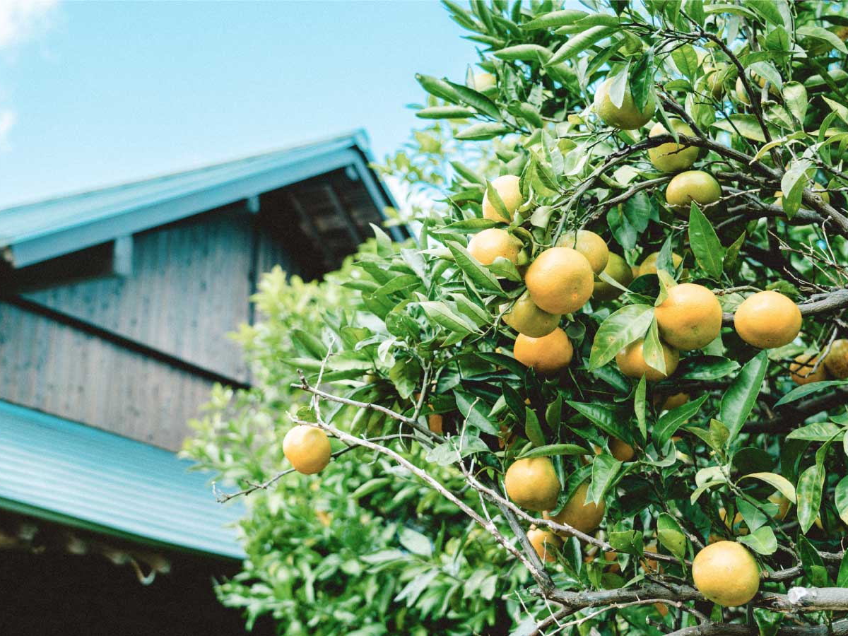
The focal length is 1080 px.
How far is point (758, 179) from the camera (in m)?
1.258
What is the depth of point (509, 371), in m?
1.223
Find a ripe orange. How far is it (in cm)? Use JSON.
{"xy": [768, 320], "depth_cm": 108.6}
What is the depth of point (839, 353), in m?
1.466
